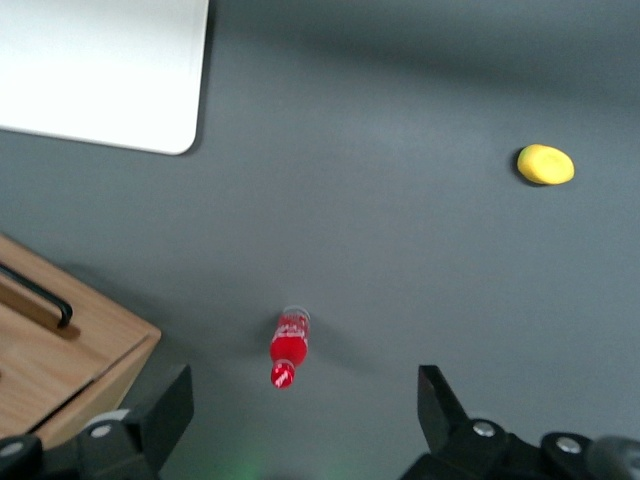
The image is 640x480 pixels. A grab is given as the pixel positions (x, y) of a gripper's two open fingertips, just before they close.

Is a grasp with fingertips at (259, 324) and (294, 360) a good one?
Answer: No

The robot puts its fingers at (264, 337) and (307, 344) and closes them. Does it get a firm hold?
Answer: No

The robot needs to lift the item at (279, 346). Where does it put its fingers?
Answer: [[267, 348], [299, 388]]

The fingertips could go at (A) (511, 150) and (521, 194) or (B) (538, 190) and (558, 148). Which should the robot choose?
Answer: B

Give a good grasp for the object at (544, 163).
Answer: [[533, 188], [549, 143]]

